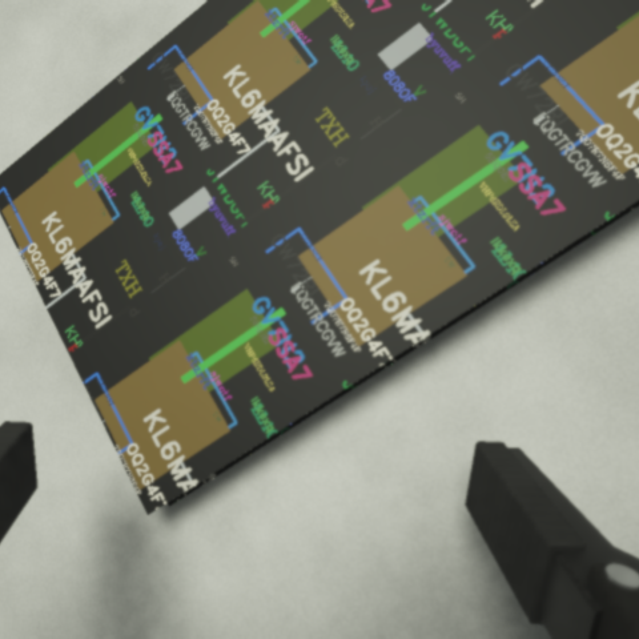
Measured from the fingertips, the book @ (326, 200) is 7 cm away.
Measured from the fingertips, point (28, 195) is 12 cm away.
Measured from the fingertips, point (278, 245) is 6 cm away.
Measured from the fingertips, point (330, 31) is 12 cm away.
